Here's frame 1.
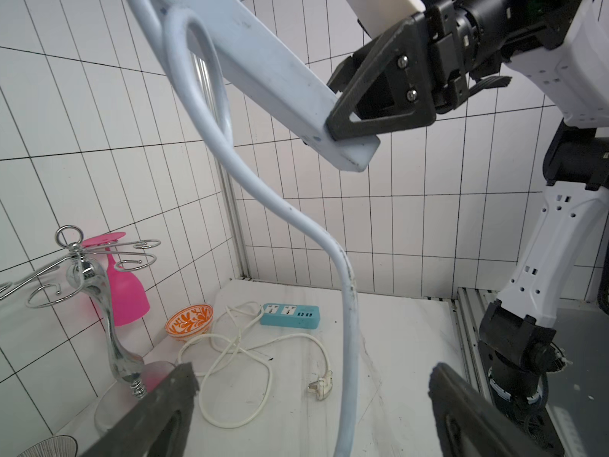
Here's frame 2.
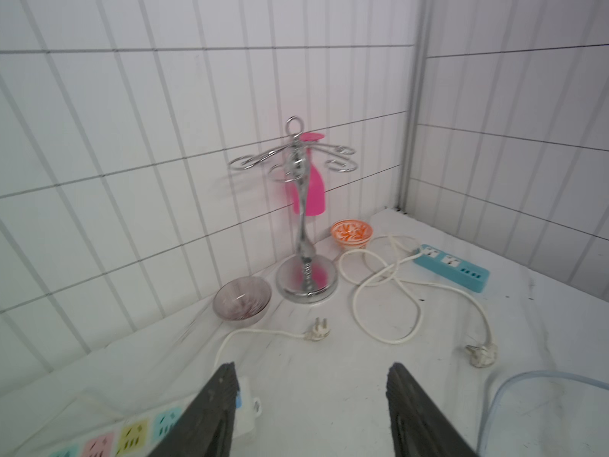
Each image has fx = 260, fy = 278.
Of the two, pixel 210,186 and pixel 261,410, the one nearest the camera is pixel 261,410.
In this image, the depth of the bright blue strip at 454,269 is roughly 22.2 inches.
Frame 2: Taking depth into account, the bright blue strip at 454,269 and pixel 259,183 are 18.3 inches apart.
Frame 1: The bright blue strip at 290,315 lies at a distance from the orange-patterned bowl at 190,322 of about 10.1 inches.
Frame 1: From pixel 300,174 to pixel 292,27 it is 13.1 inches.
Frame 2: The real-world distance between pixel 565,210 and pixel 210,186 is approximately 30.1 inches.
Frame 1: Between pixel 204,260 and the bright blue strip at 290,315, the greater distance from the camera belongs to pixel 204,260.
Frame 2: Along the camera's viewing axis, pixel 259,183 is 22.6 inches out.
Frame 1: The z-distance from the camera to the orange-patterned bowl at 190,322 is 25.6 inches.
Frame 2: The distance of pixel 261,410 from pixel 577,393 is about 18.6 inches.
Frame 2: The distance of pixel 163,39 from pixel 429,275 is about 26.0 inches.
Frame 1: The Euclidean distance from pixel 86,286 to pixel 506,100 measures 33.1 inches.
